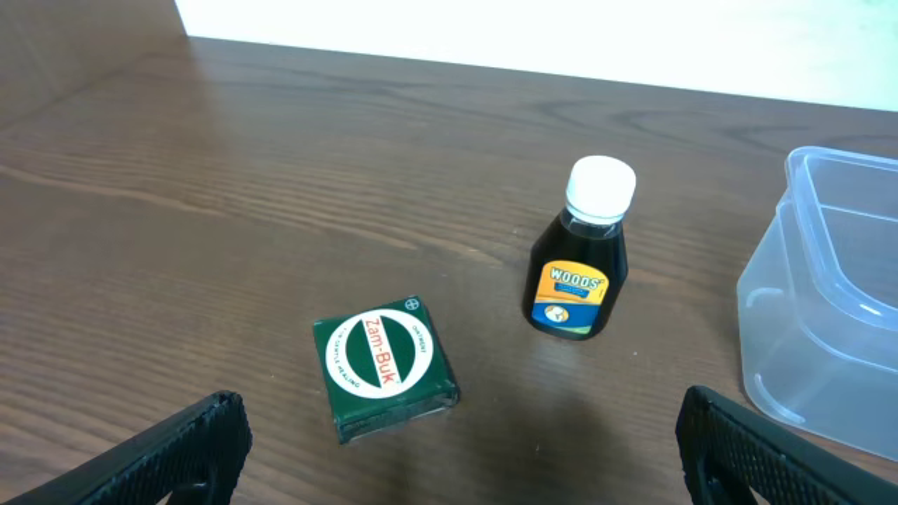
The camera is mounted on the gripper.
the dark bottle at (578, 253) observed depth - 23.6 centimeters
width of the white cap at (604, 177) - 3.0 centimeters
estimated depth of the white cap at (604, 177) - 21.5 centimeters
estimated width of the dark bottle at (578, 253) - 4.5 centimeters
